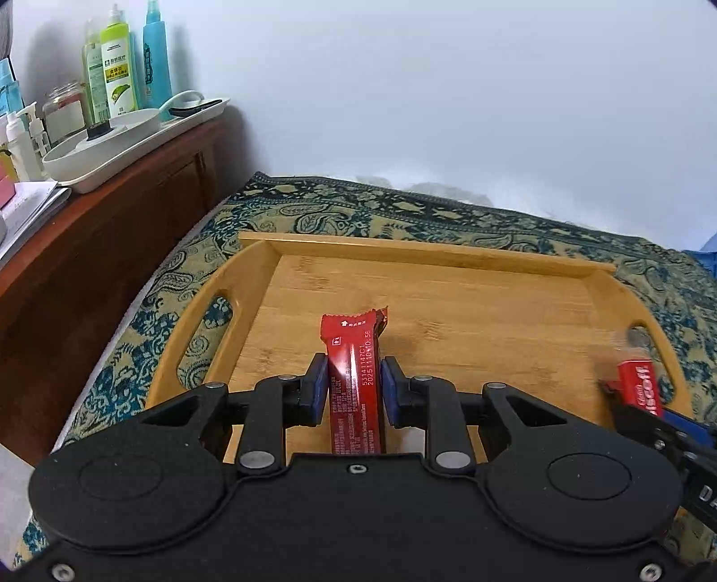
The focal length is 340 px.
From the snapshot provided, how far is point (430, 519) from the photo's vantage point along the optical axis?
0.045 meters

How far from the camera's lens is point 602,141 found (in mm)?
371

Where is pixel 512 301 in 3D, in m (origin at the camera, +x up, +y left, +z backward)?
(-0.016, -0.131, -0.260)

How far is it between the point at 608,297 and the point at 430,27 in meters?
0.386

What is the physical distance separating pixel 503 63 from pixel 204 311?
456mm

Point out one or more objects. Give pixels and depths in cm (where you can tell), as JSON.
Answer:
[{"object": "dark wooden cabinet", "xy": [112, 223], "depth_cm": 26.7}, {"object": "Biscoff pack", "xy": [638, 392]}, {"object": "white dish tray", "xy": [120, 134], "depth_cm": 25.8}, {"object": "wooden tray", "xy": [448, 255], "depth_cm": 28.8}, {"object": "long red snack bar", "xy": [353, 371], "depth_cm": 13.7}]

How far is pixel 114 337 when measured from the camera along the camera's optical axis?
26.8 cm

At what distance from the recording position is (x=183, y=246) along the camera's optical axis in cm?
35.2

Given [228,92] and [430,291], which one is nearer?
[430,291]

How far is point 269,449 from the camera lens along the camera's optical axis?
0.207 feet

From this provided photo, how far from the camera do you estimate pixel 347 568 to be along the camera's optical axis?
35mm

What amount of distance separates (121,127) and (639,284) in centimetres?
65.4

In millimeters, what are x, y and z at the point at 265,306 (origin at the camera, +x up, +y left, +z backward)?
(-19, 72, -256)

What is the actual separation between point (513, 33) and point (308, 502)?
0.503 meters

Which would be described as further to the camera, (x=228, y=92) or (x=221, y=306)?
(x=228, y=92)

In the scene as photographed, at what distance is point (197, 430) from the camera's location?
6.7 centimetres

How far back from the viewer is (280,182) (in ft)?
1.549

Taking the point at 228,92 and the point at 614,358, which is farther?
the point at 228,92
